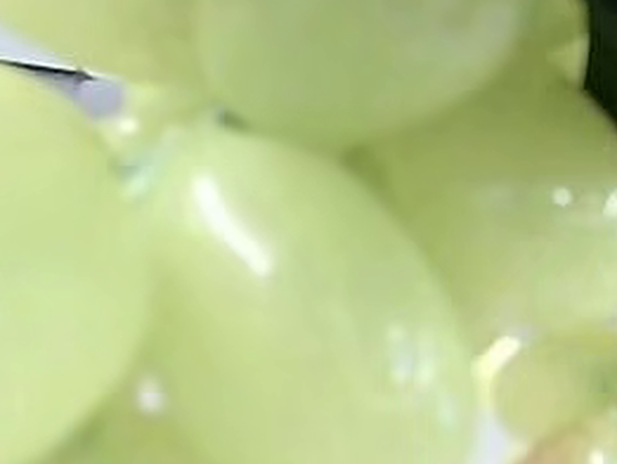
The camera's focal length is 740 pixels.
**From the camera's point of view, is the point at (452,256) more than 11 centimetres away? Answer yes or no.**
No

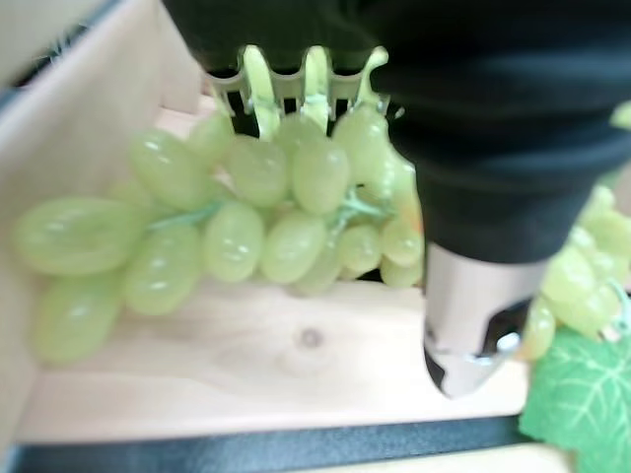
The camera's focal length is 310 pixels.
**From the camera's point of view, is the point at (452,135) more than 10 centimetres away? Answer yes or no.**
No

